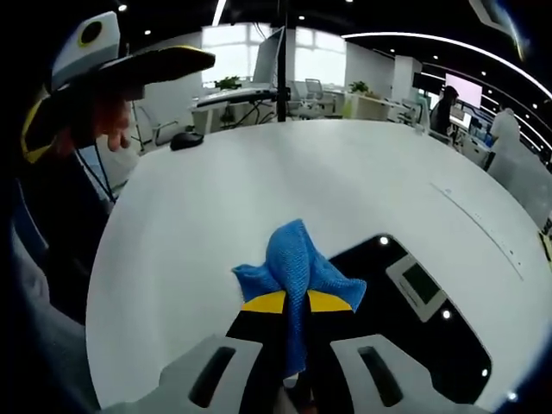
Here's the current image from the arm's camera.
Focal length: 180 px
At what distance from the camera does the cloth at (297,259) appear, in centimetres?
12.2 cm.
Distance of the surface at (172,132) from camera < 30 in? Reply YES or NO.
NO.
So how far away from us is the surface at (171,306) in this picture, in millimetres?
115 mm.
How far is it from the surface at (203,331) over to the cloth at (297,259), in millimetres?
93 mm.
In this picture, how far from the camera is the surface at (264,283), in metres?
0.119 m.
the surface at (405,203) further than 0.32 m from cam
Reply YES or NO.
NO.
